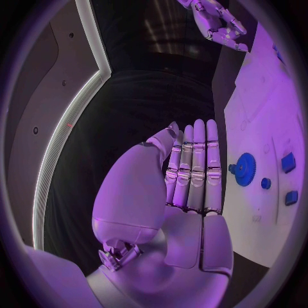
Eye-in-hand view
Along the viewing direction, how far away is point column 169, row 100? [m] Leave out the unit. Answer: 0.785
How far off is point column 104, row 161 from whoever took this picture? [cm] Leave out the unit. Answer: 65.4
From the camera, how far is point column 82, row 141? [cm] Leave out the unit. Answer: 76.5
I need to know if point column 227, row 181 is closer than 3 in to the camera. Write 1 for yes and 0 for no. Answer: 0
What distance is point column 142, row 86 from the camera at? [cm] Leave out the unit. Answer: 91.0
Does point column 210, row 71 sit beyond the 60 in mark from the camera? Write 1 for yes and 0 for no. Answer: 0
